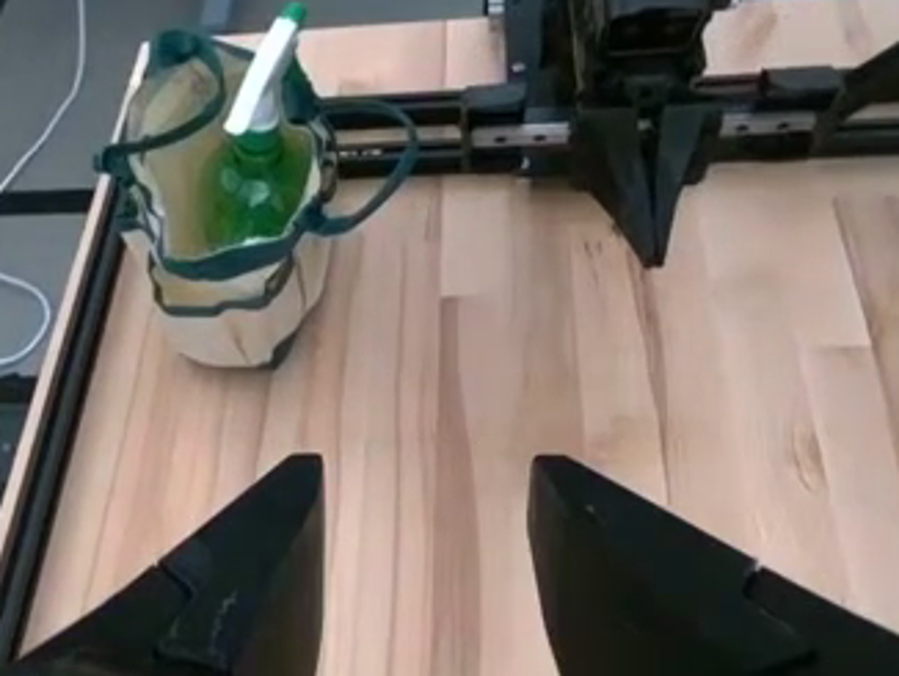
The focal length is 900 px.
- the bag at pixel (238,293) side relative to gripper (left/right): Left
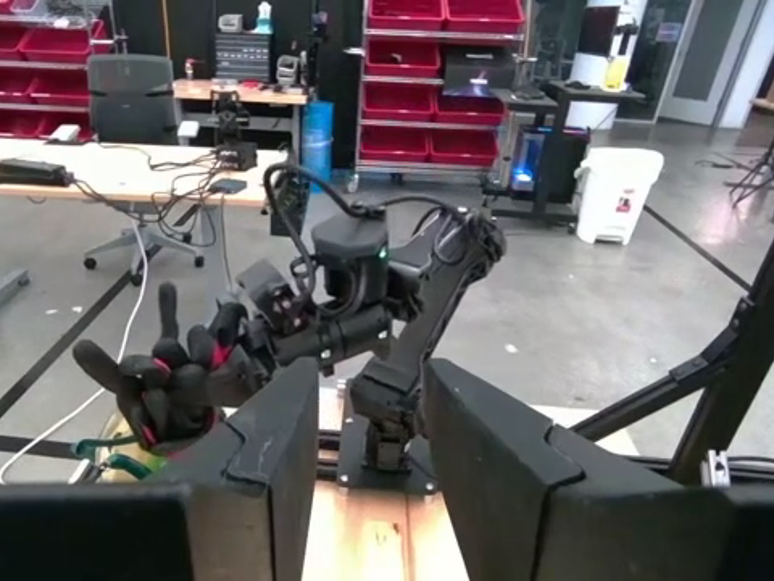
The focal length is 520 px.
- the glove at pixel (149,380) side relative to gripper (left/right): Left
